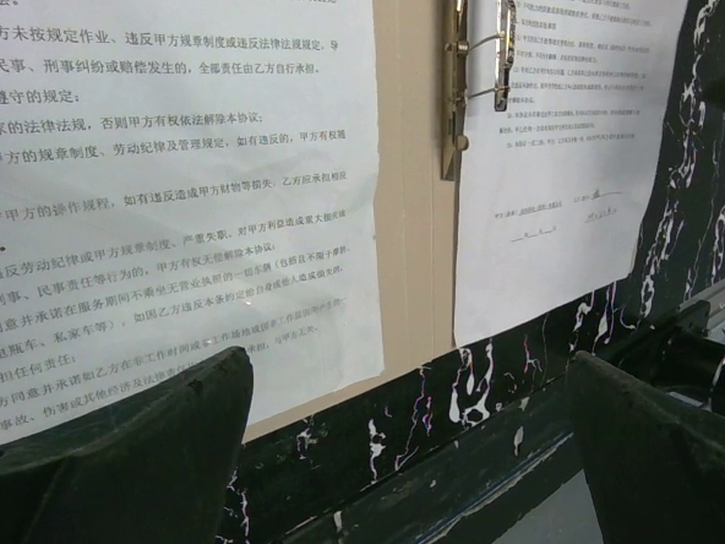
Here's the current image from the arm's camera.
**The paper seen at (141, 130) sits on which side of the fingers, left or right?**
left

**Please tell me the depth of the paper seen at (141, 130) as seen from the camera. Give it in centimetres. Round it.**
18cm

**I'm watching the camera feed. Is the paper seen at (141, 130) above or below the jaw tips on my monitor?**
above

